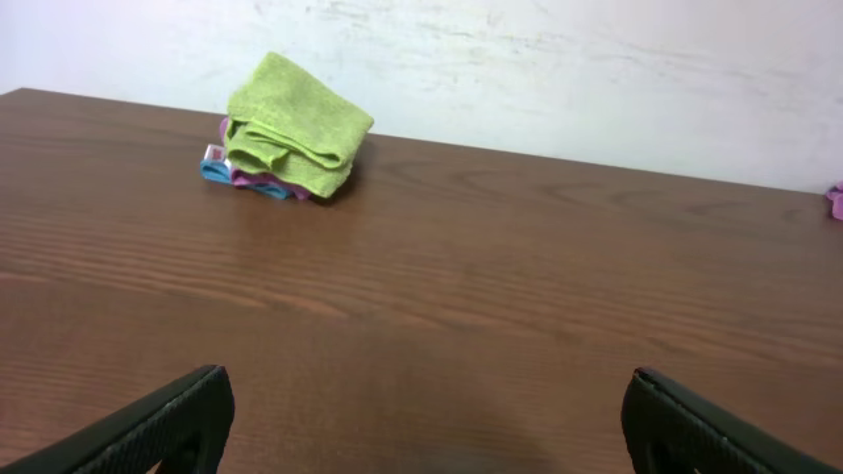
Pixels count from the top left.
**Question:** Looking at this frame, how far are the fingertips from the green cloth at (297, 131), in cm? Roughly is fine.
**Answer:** 36 cm.

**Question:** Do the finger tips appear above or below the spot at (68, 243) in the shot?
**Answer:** Below.

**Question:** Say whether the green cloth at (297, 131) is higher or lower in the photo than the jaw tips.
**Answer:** Higher.

